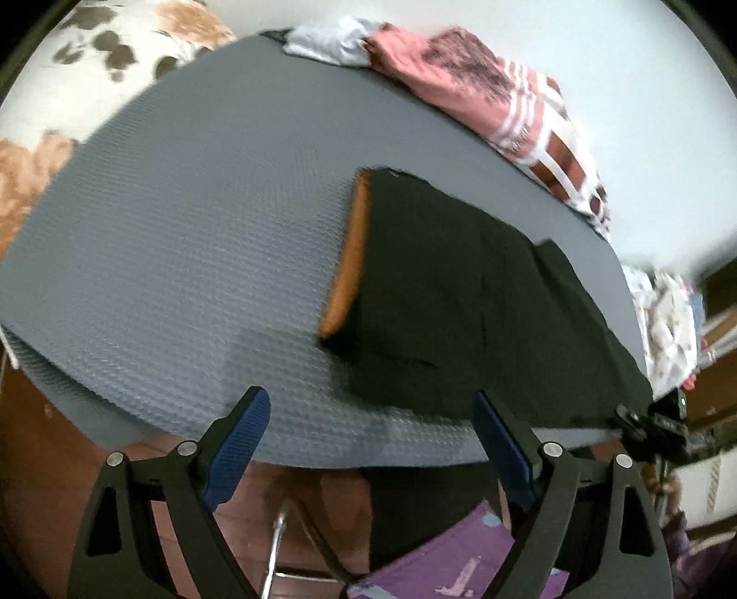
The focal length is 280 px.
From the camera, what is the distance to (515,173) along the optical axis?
0.429 m

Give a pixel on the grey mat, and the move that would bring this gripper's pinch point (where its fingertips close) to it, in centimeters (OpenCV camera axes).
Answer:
[194,240], offset (-11.3, -8.1, 2.4)

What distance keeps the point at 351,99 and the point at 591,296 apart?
1.649 feet

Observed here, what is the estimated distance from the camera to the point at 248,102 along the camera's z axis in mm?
223

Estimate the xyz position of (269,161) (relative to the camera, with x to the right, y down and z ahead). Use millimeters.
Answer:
(-83, -125, 203)

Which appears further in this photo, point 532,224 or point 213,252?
point 532,224

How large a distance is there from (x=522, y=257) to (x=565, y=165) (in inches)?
14.45

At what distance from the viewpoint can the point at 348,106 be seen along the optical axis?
0.288 metres

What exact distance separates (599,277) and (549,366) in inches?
16.05

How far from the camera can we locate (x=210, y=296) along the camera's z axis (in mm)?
149

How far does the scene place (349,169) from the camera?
0.237 metres

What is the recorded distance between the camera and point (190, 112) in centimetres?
18.6

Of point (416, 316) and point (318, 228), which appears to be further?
point (318, 228)

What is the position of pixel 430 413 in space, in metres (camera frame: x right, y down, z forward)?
(0.040, 0.065, 0.173)

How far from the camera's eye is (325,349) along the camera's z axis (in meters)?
0.168

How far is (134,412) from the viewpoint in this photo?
0.350ft

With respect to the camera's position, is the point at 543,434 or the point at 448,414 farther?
the point at 543,434
